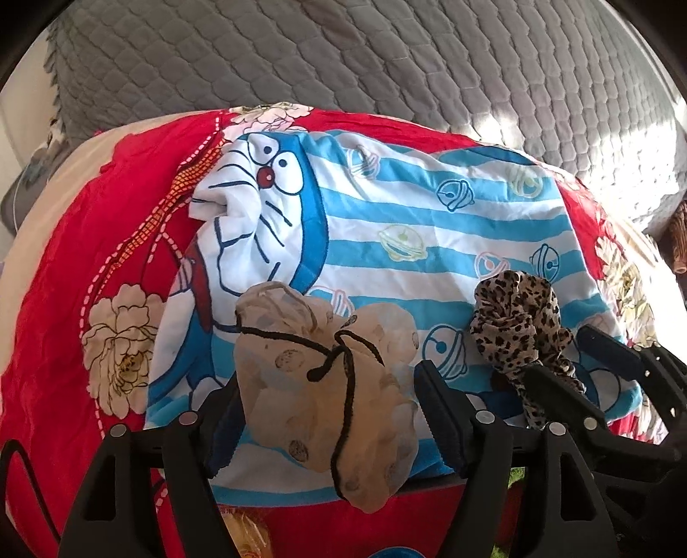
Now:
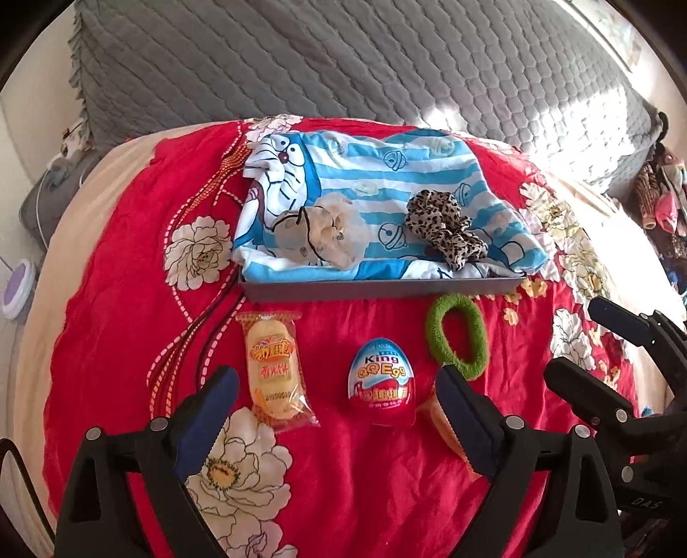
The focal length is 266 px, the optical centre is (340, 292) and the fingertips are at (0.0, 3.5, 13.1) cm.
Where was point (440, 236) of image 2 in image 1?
[525, 371]
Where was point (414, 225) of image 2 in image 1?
[488, 346]
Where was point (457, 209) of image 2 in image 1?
[557, 319]
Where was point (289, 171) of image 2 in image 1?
[273, 204]
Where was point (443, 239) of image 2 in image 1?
[527, 373]
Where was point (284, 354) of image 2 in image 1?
out of view
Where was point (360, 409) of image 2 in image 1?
out of view
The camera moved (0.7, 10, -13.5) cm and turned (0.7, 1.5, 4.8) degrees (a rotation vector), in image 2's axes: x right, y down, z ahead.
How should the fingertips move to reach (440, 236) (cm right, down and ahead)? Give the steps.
Same point in image 1: (525, 371)
Lens distortion: too large to triangulate
Estimated depth ≈ 26.4 cm
Right of the camera ≈ 10.6 cm
Down from the camera ≈ -6.0 cm
Offset = (right, down, depth) - fingertips = (10.6, -6.0, 26.4) - (0.0, 3.5, 13.1) = (10.6, -9.5, 13.3) cm
Between the fingers? no
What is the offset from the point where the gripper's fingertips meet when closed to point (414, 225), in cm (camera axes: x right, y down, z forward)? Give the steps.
Same point in image 1: (488, 346)
Lens distortion: significant, but it mostly cancels in the depth
Corrected for the turn = (488, 346) rotated by (-0.7, -1.5, -4.8) degrees = (483, 336)
Shift in y = 336 - 225 = 111 px
Pixels from centre = 336 - 292 = 44 px
Depth = (focal length · move down - pixels from centre · move ahead) / shift = (266 · 10 - 44 · (-13.5)) / 111 = (2660 - (-594)) / 111 = 3254 / 111 = 29.3 cm
Right of the camera ≈ 8.6 cm
Down from the camera ≈ -7.8 cm
Offset = (right, down, depth) - fingertips = (8.6, -7.8, 29.3) - (0.0, 3.5, 13.1) = (8.6, -11.3, 16.2) cm
Between the fingers? no
